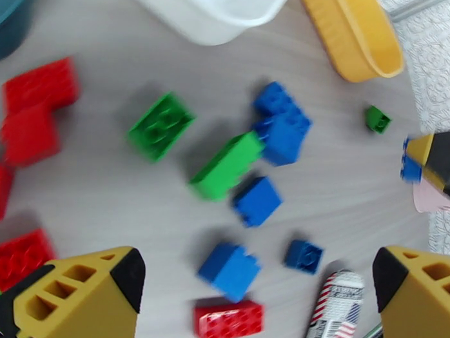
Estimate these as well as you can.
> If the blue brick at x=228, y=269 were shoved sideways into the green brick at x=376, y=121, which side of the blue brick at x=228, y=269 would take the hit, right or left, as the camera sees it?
right
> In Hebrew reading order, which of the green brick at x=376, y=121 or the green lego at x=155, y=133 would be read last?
the green lego
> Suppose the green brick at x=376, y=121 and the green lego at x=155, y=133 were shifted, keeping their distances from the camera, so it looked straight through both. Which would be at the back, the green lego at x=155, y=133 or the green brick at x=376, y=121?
the green brick
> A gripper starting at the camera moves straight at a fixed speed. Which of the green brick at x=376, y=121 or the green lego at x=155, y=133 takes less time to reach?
the green lego
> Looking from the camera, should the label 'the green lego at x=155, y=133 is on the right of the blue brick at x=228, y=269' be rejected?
yes
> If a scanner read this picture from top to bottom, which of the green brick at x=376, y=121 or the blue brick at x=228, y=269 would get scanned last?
the blue brick
